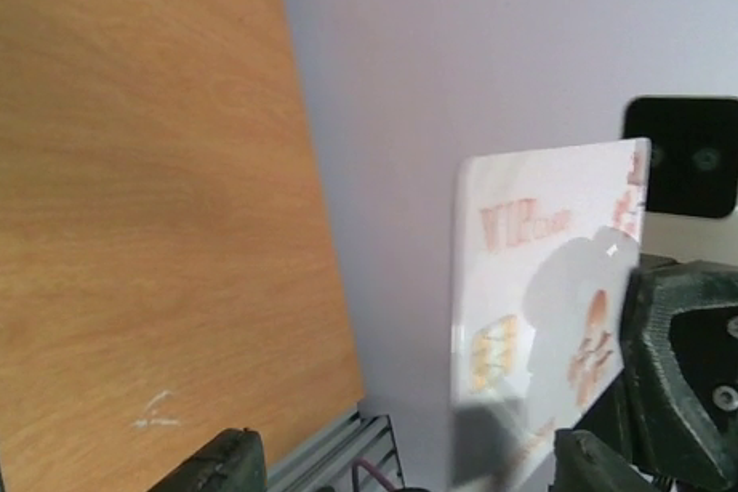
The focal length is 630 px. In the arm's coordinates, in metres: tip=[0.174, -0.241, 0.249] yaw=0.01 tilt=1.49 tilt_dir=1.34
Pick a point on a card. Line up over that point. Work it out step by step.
Card: pixel (548, 220)
Where the gripper would land: (407, 465)
Error right in the image ≈ -0.022 m (measured parallel to the ground, though from here the point appears right of the landing spot)
Error up in the image ≈ 0.021 m
Image right, in the arm's axes = (cos(yaw), sin(yaw)) = (cos(0.01), sin(0.01)) = (1.000, 0.010)
Image up, in the arm's axes = (-sin(yaw), cos(yaw)) = (-0.010, 1.000)
Move = error right × image right + error up × image up = -0.022 × (1.000, 0.010) + 0.021 × (-0.010, 1.000) = (-0.022, 0.021) m
Target = tip + move = (0.174, -0.241) + (-0.022, 0.021) = (0.152, -0.220) m
Length of the move = √((-0.022)² + 0.021²) = 0.030 m
Lined up to begin with (within 0.02 m)? 0.030 ≥ 0.02, so no
